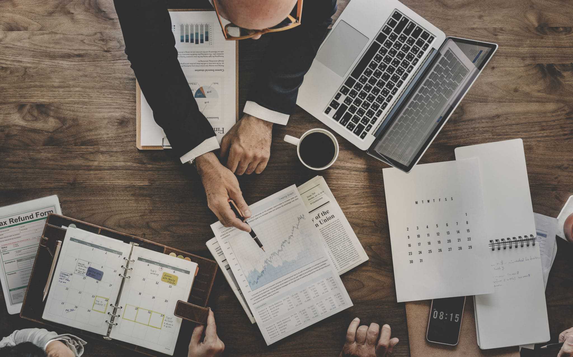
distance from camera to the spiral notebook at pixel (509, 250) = 0.874 m.
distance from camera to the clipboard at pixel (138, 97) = 0.868 m.
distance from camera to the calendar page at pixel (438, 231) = 0.872 m.
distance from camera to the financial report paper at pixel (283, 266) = 0.867 m.
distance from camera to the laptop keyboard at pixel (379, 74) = 0.861 m.
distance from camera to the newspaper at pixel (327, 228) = 0.882 m.
